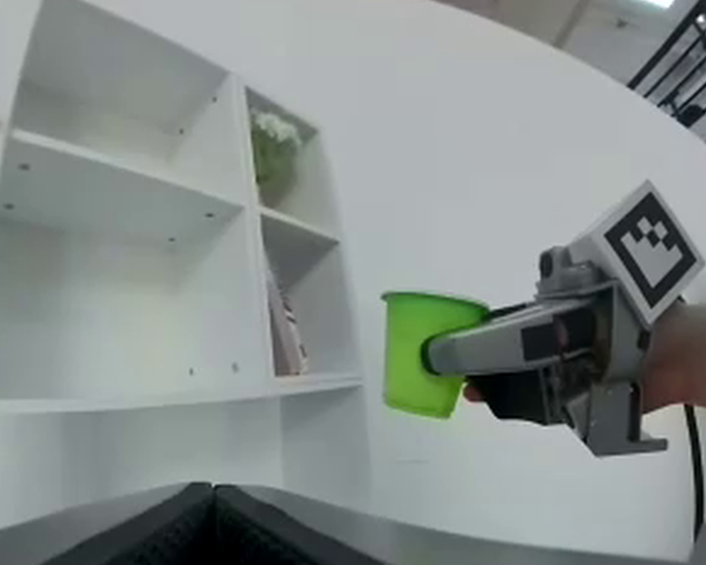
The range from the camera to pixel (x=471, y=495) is 0.92 metres.
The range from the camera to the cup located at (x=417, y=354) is 0.24 metres.
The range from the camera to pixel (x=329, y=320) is 0.84 metres.
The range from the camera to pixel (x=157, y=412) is 0.90 metres.
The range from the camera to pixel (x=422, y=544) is 0.07 metres.
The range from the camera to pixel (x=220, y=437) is 0.91 metres.
